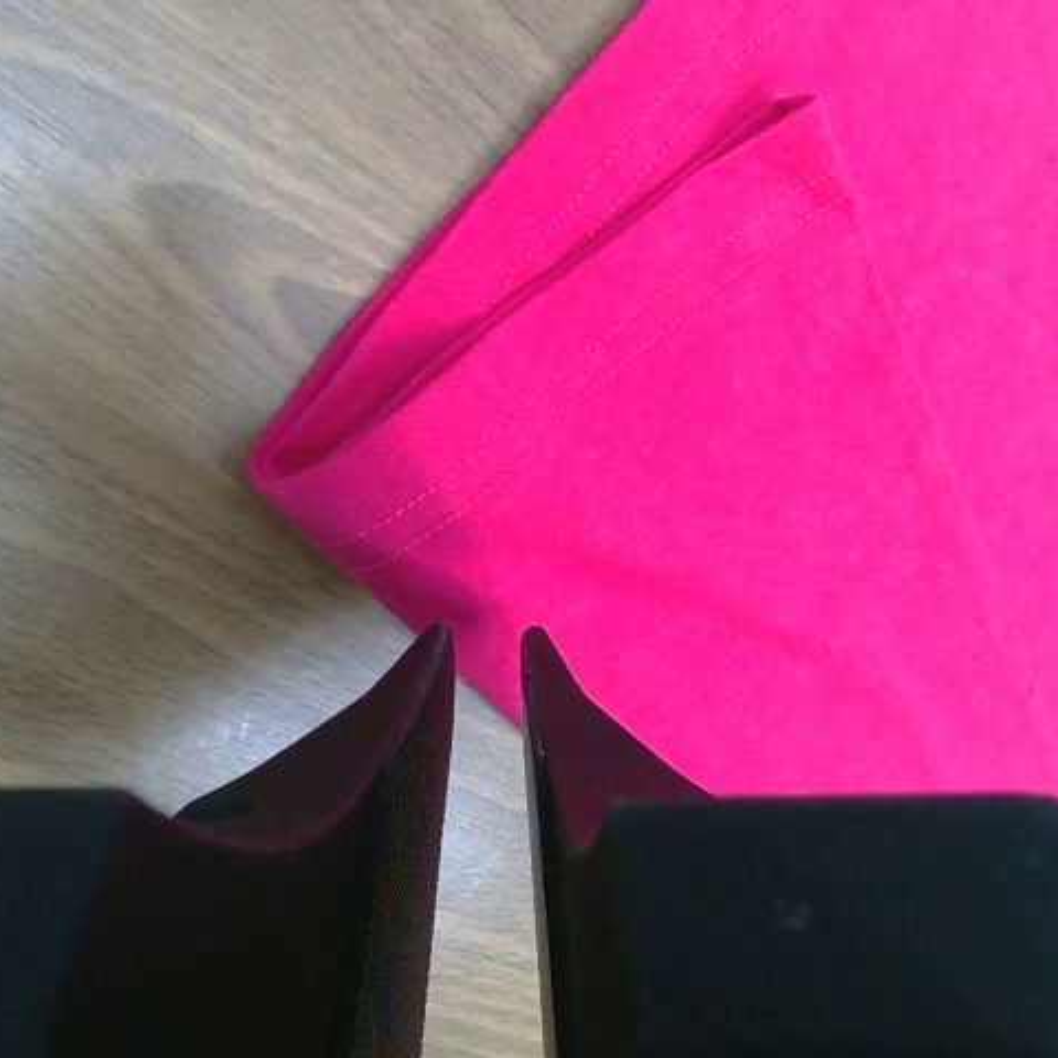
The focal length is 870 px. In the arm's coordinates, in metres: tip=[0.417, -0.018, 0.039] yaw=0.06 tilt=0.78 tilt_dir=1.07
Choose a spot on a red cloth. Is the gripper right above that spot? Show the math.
Red cloth: at (801, 402)
Going straight down, the gripper lands at: (441, 618)
Gap right in the image ≈ 0.087 m
Gap up in the image ≈ 0.037 m
Image right, in the arm's axes = (cos(yaw), sin(yaw)) = (cos(0.06), sin(0.06)) = (0.998, 0.060)
Image up, in the arm's axes = (-sin(yaw), cos(yaw)) = (-0.060, 0.998)
Move = gap right × image right + gap up × image up = 0.087 × (0.998, 0.060) + 0.037 × (-0.060, 0.998) = (0.085, 0.042) m
Target = tip + move = (0.417, -0.018) + (0.085, 0.042) = (0.502, 0.024) m
Distance to move = √(0.085² + 0.042²) = 0.095 m
Lined up (within 0.02 m)? 0.095 ≥ 0.02, so no
